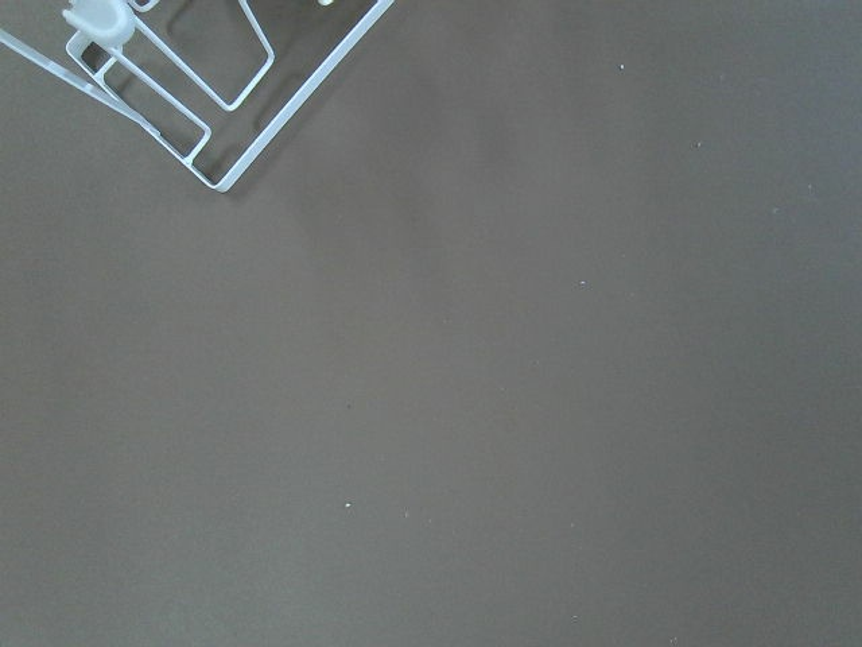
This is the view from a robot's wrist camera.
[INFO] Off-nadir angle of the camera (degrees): 3 degrees
